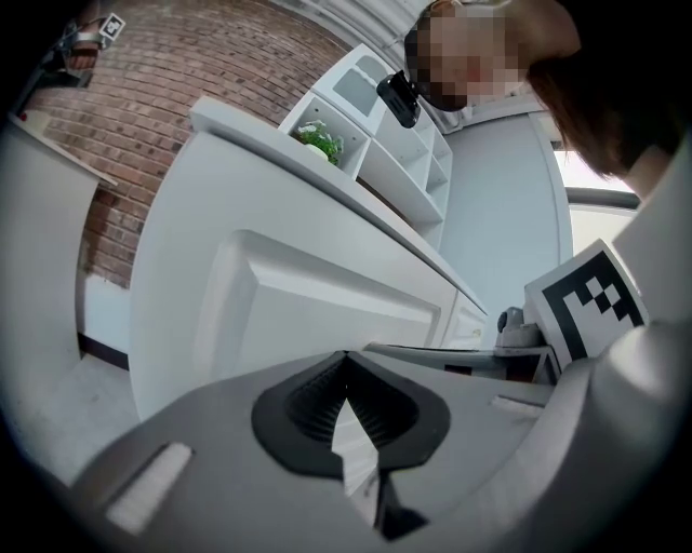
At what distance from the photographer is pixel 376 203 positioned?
0.136 m

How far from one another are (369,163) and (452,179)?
1.102m

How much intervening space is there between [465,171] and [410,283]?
67.81 inches

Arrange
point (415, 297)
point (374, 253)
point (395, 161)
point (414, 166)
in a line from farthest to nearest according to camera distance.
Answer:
point (414, 166) → point (395, 161) → point (415, 297) → point (374, 253)

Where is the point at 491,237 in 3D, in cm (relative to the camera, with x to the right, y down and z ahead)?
(102.0, -26.2, 91.9)

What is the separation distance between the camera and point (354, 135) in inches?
20.97

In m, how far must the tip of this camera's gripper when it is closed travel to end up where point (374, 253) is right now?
0.083

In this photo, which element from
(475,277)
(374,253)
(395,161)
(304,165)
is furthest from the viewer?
(475,277)

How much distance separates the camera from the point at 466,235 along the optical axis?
1.061 meters

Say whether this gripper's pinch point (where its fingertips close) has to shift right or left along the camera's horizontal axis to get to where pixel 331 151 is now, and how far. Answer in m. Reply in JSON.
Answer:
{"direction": "left", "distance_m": 0.064}

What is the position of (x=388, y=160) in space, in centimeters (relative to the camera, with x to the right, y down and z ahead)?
(18.7, -51.3, 63.7)

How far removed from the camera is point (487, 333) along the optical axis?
2.616 feet

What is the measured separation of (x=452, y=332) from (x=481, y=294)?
2.951 ft

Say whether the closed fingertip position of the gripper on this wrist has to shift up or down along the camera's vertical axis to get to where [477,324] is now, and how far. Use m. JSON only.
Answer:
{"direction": "down", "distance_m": 0.126}

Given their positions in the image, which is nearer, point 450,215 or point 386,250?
point 386,250

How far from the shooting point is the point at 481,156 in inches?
41.59

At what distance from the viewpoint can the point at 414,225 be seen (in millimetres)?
1125

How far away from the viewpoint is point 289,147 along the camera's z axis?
3.93 inches

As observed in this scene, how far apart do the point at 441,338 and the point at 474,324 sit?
0.317 metres

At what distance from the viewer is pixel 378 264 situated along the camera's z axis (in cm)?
15.0

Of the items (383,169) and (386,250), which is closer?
(386,250)

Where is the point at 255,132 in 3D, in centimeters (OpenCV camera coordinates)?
(-6.3, -9.8, 8.3)

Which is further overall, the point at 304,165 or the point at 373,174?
the point at 373,174

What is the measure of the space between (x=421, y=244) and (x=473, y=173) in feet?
5.401

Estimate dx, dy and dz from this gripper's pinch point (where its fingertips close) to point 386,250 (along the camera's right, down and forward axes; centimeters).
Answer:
(3.0, -7.6, 4.2)

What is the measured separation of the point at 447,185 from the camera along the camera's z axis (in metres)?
0.967

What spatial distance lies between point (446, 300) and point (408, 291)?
112 millimetres
